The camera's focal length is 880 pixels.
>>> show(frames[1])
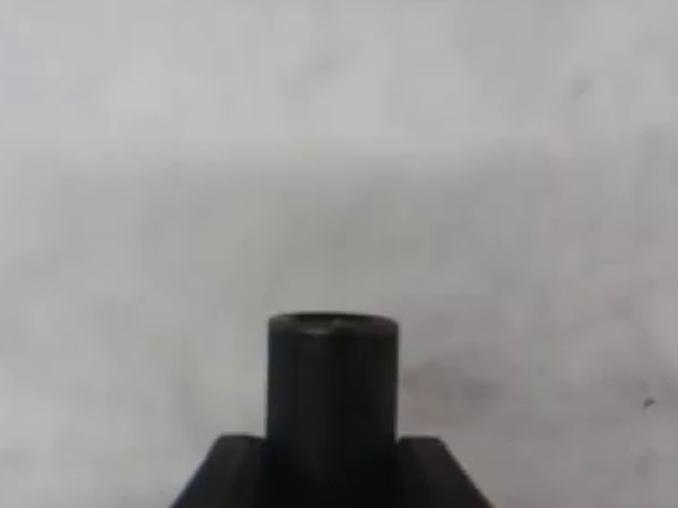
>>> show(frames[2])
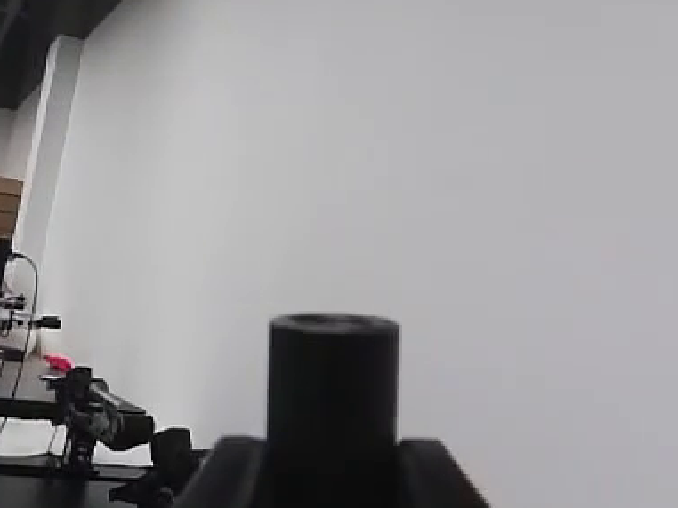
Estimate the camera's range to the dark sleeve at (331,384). 11.2 cm
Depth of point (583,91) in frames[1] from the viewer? 17.1 cm
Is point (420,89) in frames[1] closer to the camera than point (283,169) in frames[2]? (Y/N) Y
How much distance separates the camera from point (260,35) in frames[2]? 250.0 cm
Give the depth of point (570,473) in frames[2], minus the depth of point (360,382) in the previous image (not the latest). 107.8 cm
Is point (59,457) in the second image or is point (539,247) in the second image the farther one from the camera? Point (59,457) in the second image
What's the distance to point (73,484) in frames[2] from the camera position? 210.7 cm
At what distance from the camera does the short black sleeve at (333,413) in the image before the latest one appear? 10.8 cm
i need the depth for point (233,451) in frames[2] 10.8 cm
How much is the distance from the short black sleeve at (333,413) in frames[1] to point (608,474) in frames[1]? 8.4 cm
